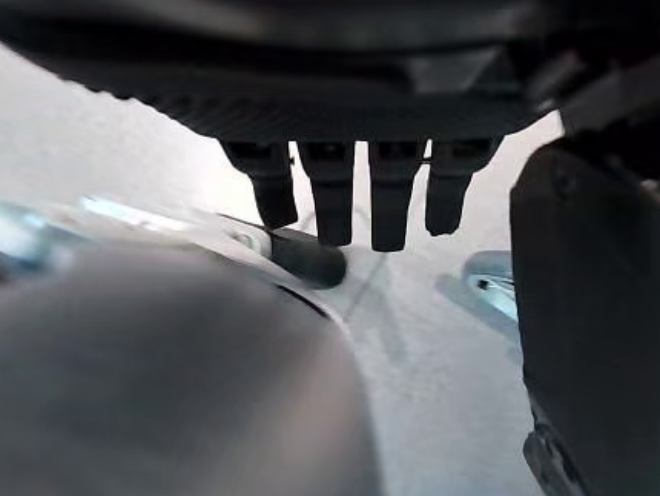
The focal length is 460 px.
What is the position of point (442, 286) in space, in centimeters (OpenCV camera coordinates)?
(14.7, 4.9, 59.0)

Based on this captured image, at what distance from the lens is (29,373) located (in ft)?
0.368

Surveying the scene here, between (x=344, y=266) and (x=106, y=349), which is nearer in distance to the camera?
(x=106, y=349)

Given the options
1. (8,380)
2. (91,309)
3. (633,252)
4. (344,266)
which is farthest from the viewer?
(344,266)

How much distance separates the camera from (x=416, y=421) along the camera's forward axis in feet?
1.933

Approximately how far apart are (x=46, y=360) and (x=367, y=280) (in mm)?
476

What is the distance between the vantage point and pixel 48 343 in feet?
0.399

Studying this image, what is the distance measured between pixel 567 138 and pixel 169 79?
0.049 meters

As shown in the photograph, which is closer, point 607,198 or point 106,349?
point 607,198

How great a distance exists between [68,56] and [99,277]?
11.9cm

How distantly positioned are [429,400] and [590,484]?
0.560 m

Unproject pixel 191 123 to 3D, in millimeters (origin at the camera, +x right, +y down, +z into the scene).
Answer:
(-21, -19, 76)

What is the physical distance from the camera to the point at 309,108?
67mm

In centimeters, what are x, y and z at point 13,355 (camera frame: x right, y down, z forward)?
(-7.4, 2.6, 11.5)

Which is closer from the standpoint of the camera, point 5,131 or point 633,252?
point 633,252

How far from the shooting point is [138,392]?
13.0 centimetres

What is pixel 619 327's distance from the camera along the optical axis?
0.051m

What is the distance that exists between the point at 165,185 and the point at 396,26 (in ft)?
1.897

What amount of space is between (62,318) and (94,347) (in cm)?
1.2

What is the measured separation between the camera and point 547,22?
5.1 cm

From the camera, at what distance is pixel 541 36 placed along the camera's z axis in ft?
0.170

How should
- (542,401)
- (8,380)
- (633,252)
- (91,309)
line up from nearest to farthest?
(633,252) < (542,401) < (8,380) < (91,309)

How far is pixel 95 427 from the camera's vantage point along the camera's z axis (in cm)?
11.2
